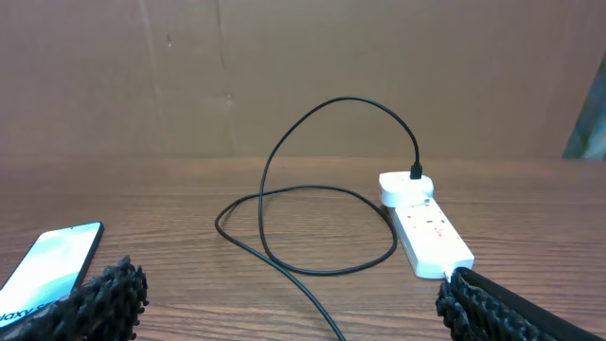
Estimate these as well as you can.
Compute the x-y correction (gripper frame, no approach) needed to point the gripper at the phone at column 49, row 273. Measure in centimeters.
The alignment correction needed for the phone at column 49, row 273 in the gripper's frame is 28.2 cm to the left and 17.7 cm down.
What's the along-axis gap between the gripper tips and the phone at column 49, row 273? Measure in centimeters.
Looks like 18.8 cm.
